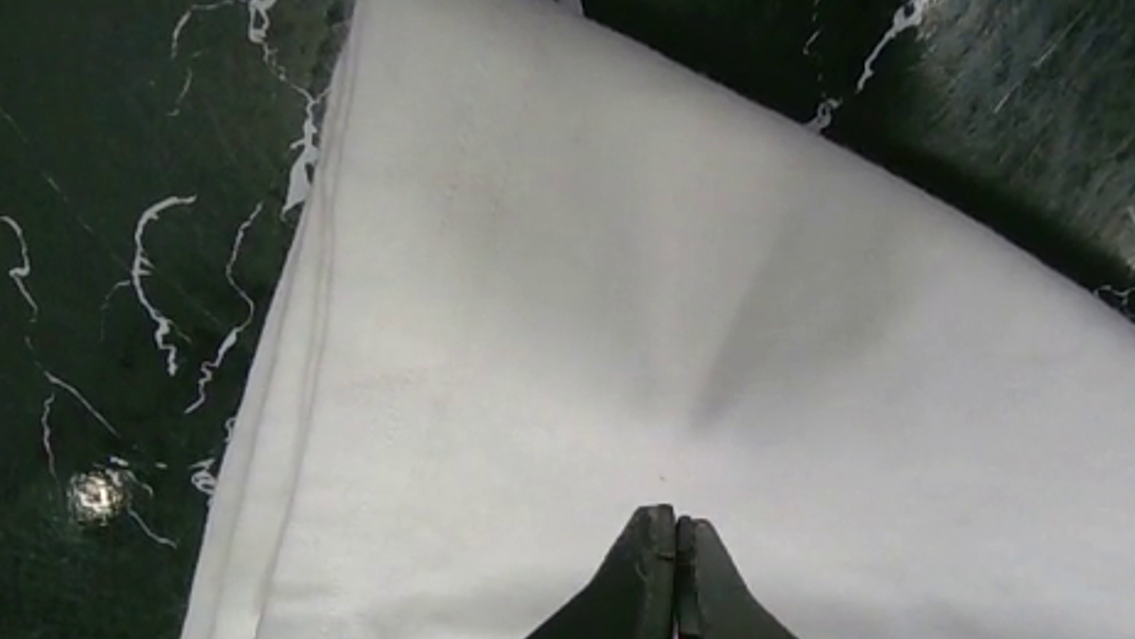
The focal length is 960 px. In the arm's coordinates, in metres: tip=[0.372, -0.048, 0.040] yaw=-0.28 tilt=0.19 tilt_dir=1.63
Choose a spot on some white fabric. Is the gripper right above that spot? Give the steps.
White fabric: pixel (585, 291)
Going straight down, the gripper lands at: (690, 441)
Gap right in the picture ≈ -0.016 m
Gap up in the picture ≈ 0.031 m
Picture right, in the arm's axes = (cos(yaw), sin(yaw)) = (cos(-0.28), sin(-0.28)) = (0.961, -0.276)
Picture up, in the arm's axes = (-sin(yaw), cos(yaw)) = (0.276, 0.961)
Move = gap right × picture right + gap up × picture up = -0.016 × (0.961, -0.276) + 0.031 × (0.276, 0.961) = (-0.007, 0.034) m
Target = tip + move = (0.372, -0.048) + (-0.007, 0.034) = (0.365, -0.014) m
Distance to move = √((-0.007)² + 0.034²) = 0.035 m
Lined up (within 0.02 m)? 0.035 ≥ 0.02, so no
